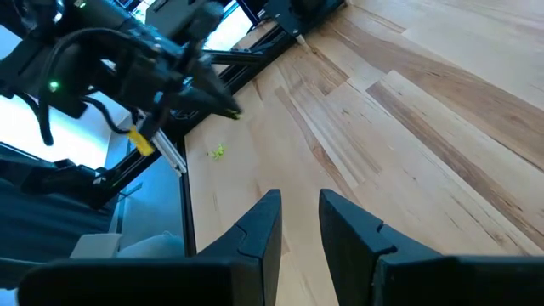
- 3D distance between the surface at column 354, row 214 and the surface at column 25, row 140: 3.484 m
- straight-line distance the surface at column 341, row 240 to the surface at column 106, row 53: 0.318 m
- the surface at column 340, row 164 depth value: 0.330 m
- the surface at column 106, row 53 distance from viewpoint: 0.289 m
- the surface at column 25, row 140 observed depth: 2.590 m
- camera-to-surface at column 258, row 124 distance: 0.462 m
